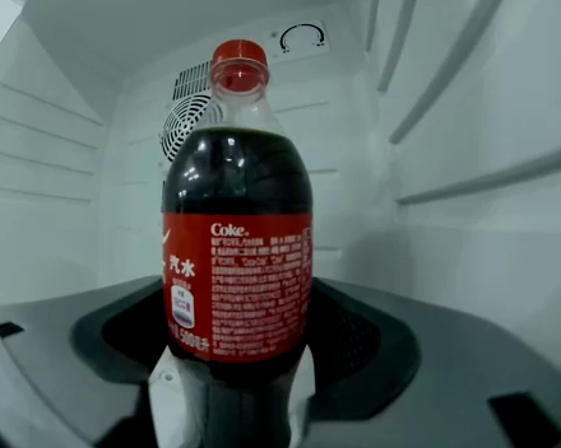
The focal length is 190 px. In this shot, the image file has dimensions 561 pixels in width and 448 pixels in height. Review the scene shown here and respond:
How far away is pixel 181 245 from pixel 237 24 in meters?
0.26

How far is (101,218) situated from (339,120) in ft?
1.10

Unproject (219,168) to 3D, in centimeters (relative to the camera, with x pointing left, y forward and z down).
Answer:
(1.9, 5.8, -1.8)

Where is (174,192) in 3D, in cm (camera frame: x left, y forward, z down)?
(3.7, 5.9, -1.0)

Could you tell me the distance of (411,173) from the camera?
0.11m

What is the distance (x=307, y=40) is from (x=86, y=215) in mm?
365

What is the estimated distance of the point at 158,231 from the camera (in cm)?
19.3

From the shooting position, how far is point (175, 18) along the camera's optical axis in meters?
0.13

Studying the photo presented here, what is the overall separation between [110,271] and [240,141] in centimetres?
29.7

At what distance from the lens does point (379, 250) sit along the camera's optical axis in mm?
152

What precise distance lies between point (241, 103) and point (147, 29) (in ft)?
0.83

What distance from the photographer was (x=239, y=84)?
2.78 inches

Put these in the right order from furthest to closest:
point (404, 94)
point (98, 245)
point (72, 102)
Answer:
point (98, 245) → point (72, 102) → point (404, 94)

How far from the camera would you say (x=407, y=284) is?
0.12 m

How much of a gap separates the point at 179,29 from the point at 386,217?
32.0cm

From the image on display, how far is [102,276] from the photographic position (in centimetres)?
22.0

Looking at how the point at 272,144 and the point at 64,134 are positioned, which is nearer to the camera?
the point at 272,144

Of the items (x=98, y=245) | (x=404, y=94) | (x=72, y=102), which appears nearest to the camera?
(x=404, y=94)

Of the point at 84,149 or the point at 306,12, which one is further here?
the point at 84,149

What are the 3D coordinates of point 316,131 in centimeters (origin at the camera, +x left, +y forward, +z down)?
(-3.3, 15.2, -7.7)

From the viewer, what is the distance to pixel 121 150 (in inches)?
7.87

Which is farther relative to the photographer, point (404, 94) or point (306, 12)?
point (306, 12)

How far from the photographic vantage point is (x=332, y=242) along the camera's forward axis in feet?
0.52
